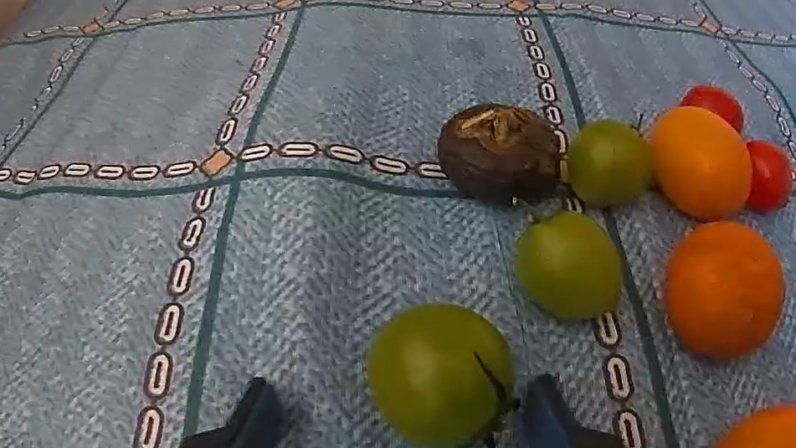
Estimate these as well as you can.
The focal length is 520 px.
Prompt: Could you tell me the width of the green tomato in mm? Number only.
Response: 31

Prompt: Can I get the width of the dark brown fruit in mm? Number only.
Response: 41

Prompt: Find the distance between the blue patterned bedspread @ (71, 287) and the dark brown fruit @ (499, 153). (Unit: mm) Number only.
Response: 144

